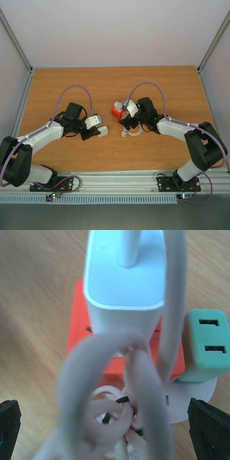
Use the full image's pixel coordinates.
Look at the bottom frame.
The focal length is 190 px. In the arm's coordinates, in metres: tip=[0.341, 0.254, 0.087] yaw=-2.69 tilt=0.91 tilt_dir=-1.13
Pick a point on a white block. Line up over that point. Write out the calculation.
White block: at (122, 273)
Spot straight below the gripper: (102, 421)
Gap right in the image ≈ 0.005 m
Gap up in the image ≈ 0.034 m
Image right, in the arm's axes = (cos(yaw), sin(yaw)) = (cos(-2.69), sin(-2.69)) = (-0.900, -0.436)
Image up, in the arm's axes = (-sin(yaw), cos(yaw)) = (0.436, -0.900)
Move = gap right × image right + gap up × image up = 0.005 × (-0.900, -0.436) + 0.034 × (0.436, -0.900) = (0.010, -0.033) m
New position = tip + move = (0.341, 0.254) + (0.010, -0.033) = (0.351, 0.221) m
Length of the move = √(0.010² + (-0.033)²) = 0.034 m
Lined up already (within 0.02 m)? 0.034 ≥ 0.02, so no
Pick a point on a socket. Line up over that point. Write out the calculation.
Socket: at (179, 403)
Spot straight below the gripper: (102, 421)
Gap right in the image ≈ 0.063 m
Gap up in the image ≈ 0.013 m
Image right, in the arm's axes = (cos(yaw), sin(yaw)) = (cos(-2.69), sin(-2.69)) = (-0.900, -0.436)
Image up, in the arm's axes = (-sin(yaw), cos(yaw)) = (0.436, -0.900)
Move = gap right × image right + gap up × image up = 0.063 × (-0.900, -0.436) + 0.013 × (0.436, -0.900) = (-0.051, -0.039) m
New position = tip + move = (0.341, 0.254) + (-0.051, -0.039) = (0.290, 0.215) m
Length of the move = √((-0.051)² + (-0.039)²) = 0.064 m
Lined up already (within 0.02 m)? 0.064 ≥ 0.02, so no
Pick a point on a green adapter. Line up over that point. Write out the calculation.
Green adapter: at (209, 342)
Spot straight below the gripper: (102, 421)
Gap right in the image ≈ 0.062 m
Gap up in the image ≈ 0.038 m
Image right, in the arm's axes = (cos(yaw), sin(yaw)) = (cos(-2.69), sin(-2.69)) = (-0.900, -0.436)
Image up, in the arm's axes = (-sin(yaw), cos(yaw)) = (0.436, -0.900)
Move = gap right × image right + gap up × image up = 0.062 × (-0.900, -0.436) + 0.038 × (0.436, -0.900) = (-0.039, -0.061) m
New position = tip + move = (0.341, 0.254) + (-0.039, -0.061) = (0.302, 0.193) m
Length of the move = √((-0.039)² + (-0.061)²) = 0.072 m
Lined up already (within 0.02 m)? 0.072 ≥ 0.02, so no
